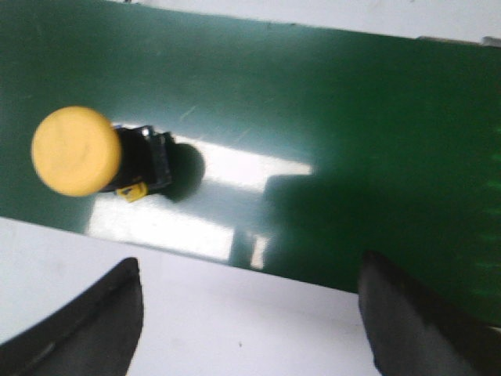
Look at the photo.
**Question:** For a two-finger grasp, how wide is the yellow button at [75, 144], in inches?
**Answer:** roughly 1.4 in

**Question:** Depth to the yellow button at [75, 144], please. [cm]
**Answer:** roughly 15.1 cm

